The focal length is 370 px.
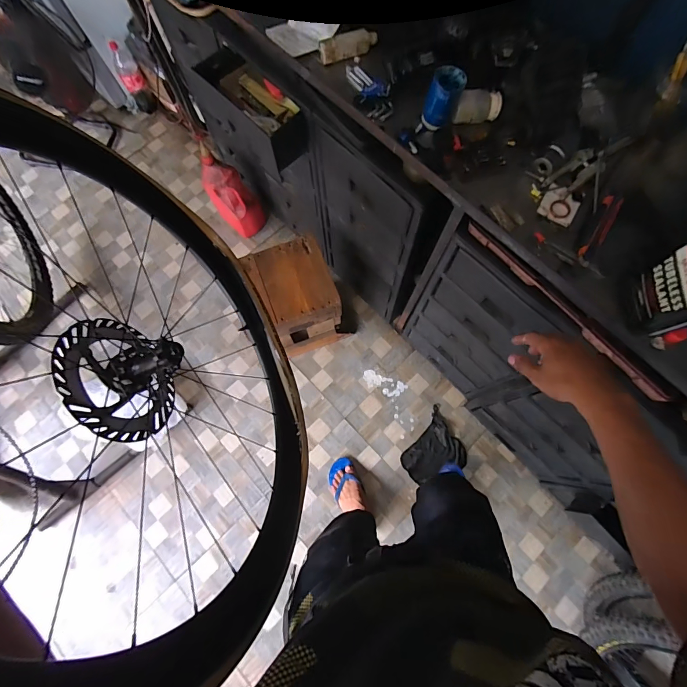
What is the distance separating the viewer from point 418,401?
140.4 cm

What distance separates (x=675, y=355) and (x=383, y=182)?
0.635m

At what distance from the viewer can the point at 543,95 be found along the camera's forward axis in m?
0.665

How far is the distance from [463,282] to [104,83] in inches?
72.26

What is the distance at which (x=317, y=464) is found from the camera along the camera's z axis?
1349mm

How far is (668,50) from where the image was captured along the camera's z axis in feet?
1.991

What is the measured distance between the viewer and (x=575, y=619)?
120.2 cm

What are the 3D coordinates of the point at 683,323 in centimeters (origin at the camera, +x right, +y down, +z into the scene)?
(47.6, -2.8, 51.7)

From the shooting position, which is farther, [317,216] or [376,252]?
[317,216]

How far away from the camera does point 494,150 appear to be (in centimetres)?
67.0

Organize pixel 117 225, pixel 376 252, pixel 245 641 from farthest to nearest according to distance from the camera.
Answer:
1. pixel 117 225
2. pixel 376 252
3. pixel 245 641

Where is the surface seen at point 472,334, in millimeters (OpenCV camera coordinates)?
(362, -25, 1036)

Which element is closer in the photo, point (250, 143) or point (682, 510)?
point (682, 510)

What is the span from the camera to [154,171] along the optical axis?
5.510 ft

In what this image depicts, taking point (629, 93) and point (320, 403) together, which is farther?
point (320, 403)

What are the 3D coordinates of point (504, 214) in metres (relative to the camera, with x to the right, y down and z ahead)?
(0.282, -0.226, 0.647)

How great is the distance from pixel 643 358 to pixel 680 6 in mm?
551

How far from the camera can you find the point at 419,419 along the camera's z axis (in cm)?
139.0

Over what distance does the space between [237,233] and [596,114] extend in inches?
51.91

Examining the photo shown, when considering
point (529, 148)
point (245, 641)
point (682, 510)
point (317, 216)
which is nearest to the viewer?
point (682, 510)

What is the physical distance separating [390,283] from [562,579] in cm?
115.9

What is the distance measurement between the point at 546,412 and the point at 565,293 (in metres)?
0.481

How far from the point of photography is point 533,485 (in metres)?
1.313
